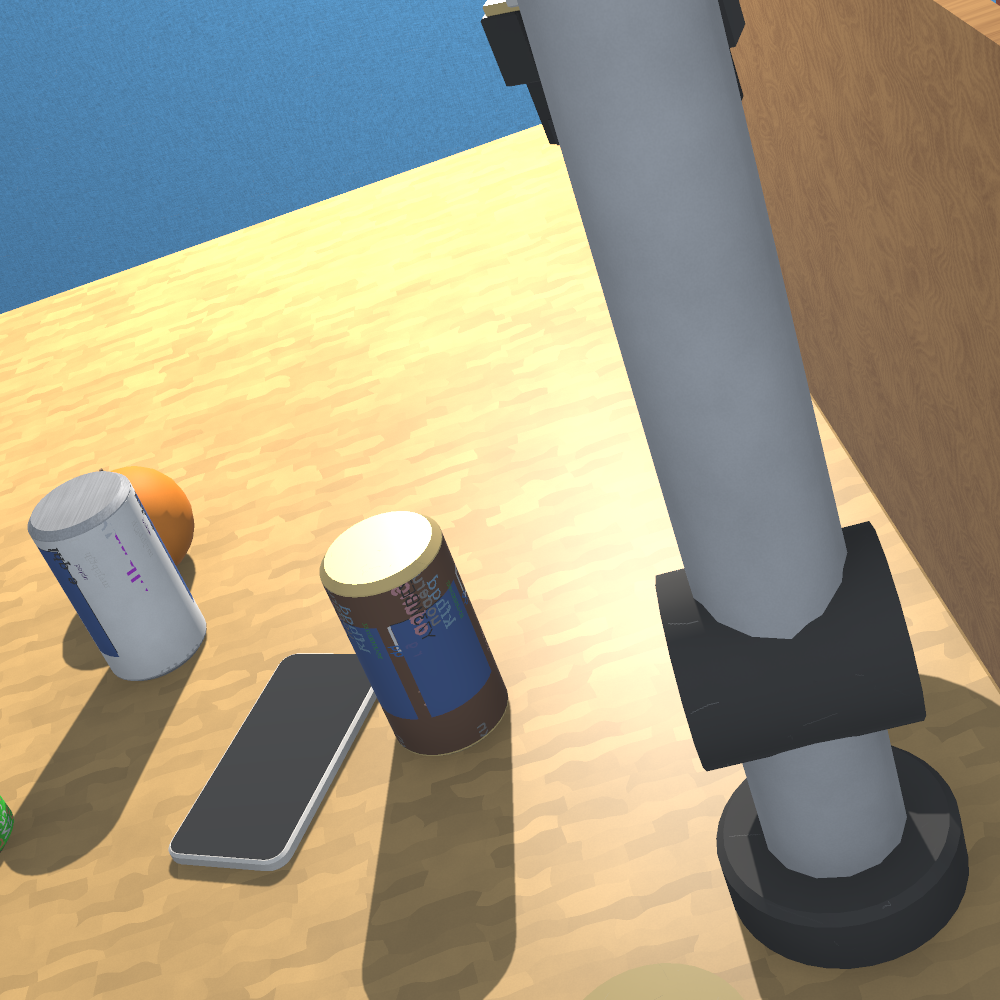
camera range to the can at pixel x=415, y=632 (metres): 0.751
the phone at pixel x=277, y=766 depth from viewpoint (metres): 0.825
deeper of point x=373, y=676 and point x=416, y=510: point x=416, y=510
